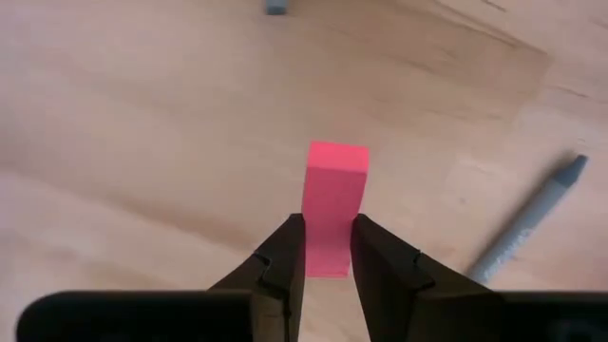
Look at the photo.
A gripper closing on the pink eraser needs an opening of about 0.018m.
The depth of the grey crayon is 0.140m.
